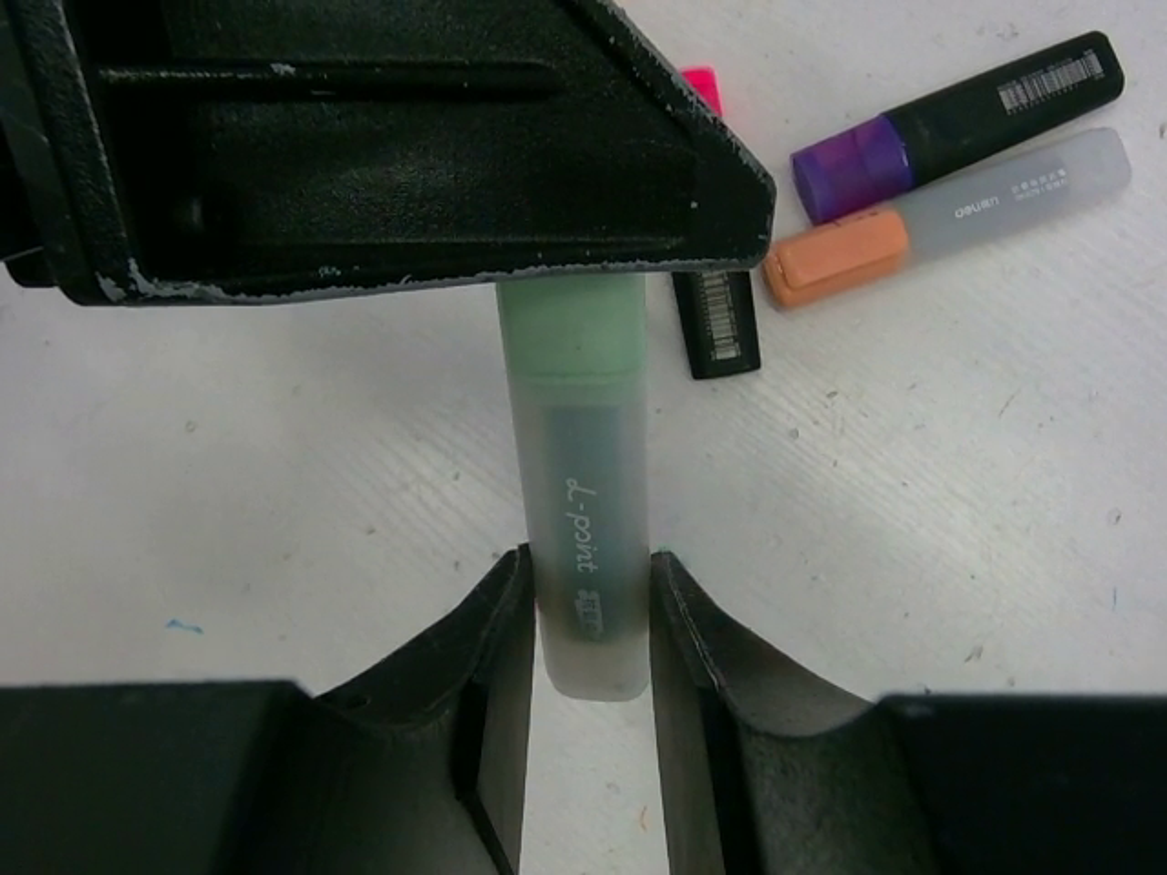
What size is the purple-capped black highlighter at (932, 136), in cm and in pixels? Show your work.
Actual size ≈ 10.6 cm
Opposite edges: (800, 193), (1117, 58)
Apparent size = √((1117 − 800)² + (193 − 58)²) = 345 px
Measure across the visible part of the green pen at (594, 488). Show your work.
Actual size ≈ 2.2 cm
Opposite edges: (523, 491), (645, 486)
Apparent size = √((645 − 523)² + (491 − 486)²) = 122 px
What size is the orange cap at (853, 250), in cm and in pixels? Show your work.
Actual size ≈ 4.6 cm
Opposite edges: (769, 281), (906, 232)
Apparent size = √((906 − 769)² + (281 − 232)²) = 145 px
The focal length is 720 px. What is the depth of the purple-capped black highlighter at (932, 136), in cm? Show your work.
Depth = focal length × actual size ÷ apparent size = 720 × 10.6 ÷ 345 = 22.1 cm
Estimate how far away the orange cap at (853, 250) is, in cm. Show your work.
Depth = focal length × actual size ÷ apparent size = 720 × 4.6 ÷ 145 = 22.8 cm
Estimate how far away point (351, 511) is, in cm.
27.4
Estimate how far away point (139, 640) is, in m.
0.286
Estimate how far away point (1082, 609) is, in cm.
24.0
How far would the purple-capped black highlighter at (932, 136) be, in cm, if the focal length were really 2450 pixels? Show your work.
Depth = focal length × actual size ÷ apparent size = 2450 × 10.6 ÷ 345 = 75.3 cm
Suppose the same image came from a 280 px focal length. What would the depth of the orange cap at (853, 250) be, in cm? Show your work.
Depth = focal length × actual size ÷ apparent size = 280 × 4.6 ÷ 145 = 8.9 cm
